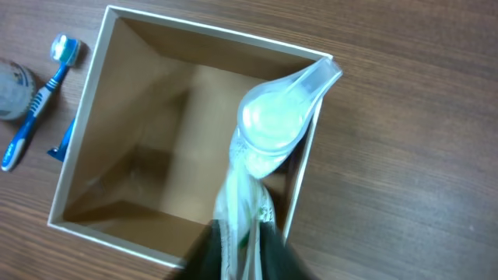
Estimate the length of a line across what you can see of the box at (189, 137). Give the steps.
True span ≈ 18.6 cm
Opposite edges: (155, 260), (220, 28)
Span in pixels = √((220 − 155)² + (260 − 28)²) = 241 px
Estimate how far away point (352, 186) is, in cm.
28.0
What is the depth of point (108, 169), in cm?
25.6
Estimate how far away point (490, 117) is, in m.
0.27
